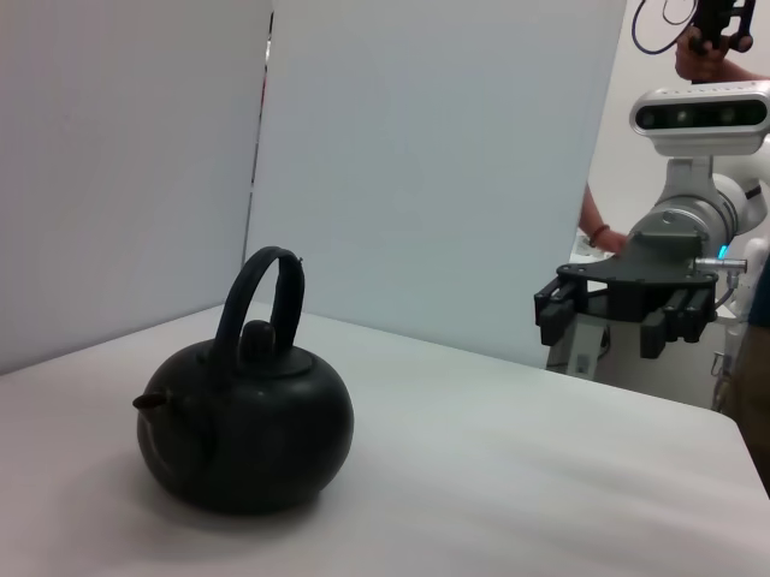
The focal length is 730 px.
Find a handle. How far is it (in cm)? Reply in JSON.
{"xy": [290, 287], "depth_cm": 46.6}
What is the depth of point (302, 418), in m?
0.42
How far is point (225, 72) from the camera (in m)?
0.78
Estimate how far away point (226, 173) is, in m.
0.83
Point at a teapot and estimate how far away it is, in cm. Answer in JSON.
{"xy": [244, 429], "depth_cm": 40.2}
